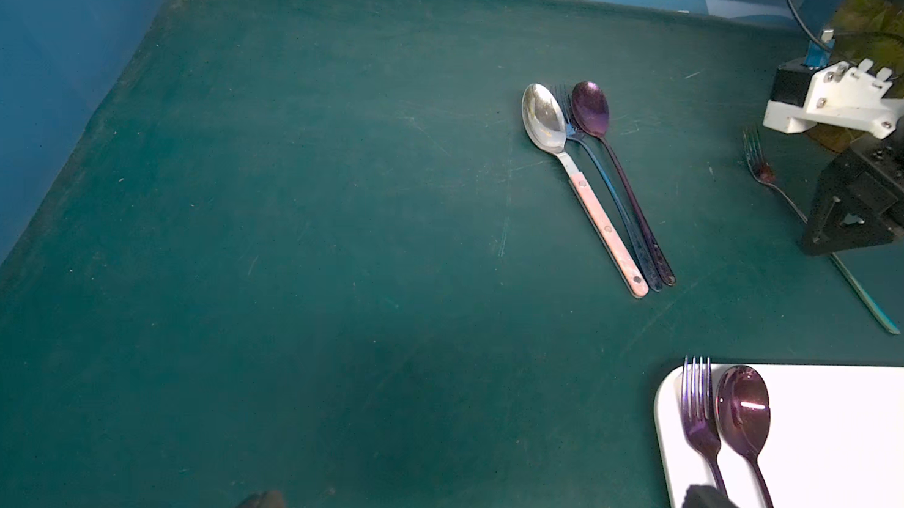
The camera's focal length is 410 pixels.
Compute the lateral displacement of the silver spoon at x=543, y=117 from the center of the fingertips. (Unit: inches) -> right 2.1 inches
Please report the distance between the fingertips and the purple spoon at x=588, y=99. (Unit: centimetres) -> approx. 35.8 centimetres
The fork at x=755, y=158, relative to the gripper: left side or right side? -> right
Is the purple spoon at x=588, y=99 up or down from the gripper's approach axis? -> up
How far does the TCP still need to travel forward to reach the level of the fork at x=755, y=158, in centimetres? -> approx. 33.6 centimetres
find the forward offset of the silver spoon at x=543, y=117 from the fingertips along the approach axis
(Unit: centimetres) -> approx. 32.4 centimetres
